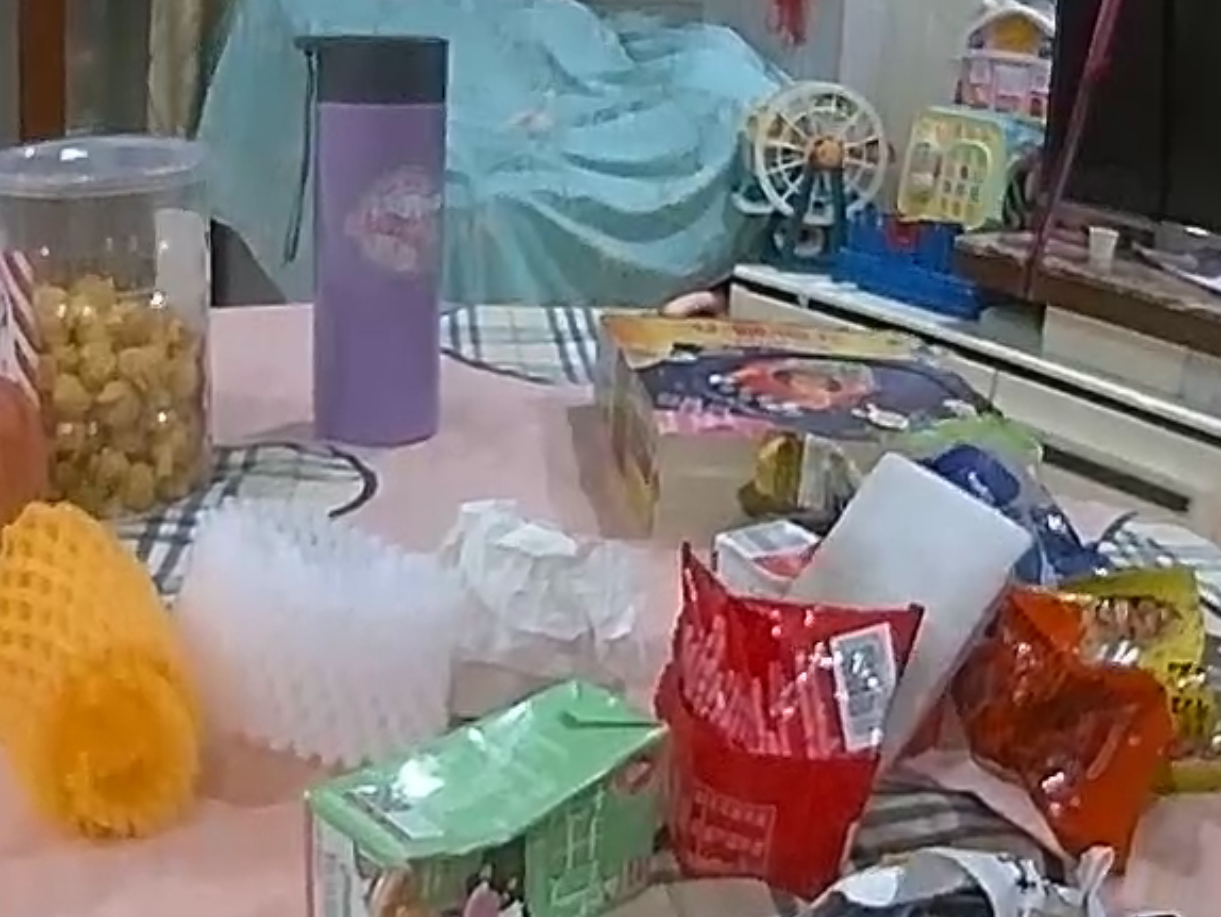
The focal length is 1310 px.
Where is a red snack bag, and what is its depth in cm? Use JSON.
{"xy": [783, 730], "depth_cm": 30.4}
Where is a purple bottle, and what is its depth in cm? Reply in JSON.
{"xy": [375, 241], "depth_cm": 58.1}
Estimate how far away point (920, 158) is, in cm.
198.3
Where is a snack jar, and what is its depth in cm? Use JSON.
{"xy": [92, 328], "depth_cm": 50.1}
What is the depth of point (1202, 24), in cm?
151.7
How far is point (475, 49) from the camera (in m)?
2.258
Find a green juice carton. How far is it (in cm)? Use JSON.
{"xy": [477, 858], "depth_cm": 26.2}
